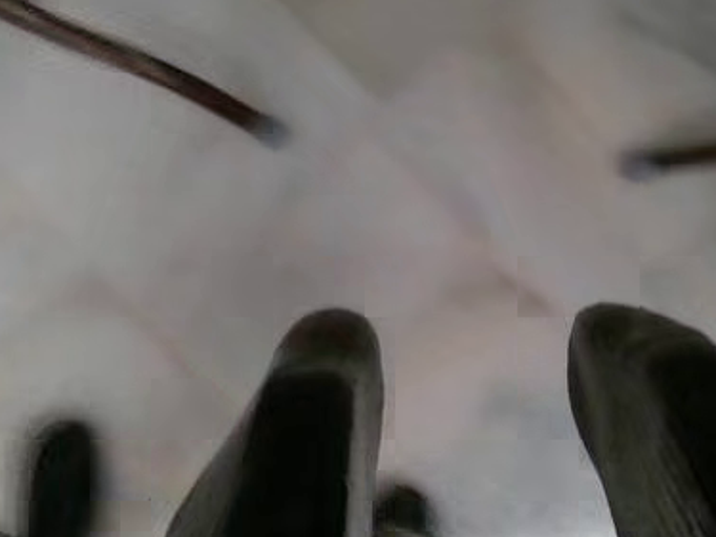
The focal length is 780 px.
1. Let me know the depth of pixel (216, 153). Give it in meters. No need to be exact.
roughly 0.73 m
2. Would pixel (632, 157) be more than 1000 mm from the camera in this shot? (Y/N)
N
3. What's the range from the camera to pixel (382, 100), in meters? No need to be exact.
roughly 0.76 m
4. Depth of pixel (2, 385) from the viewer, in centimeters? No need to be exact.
roughly 68 cm
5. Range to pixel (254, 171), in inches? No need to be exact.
roughly 29 in
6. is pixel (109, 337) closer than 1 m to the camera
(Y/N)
Y
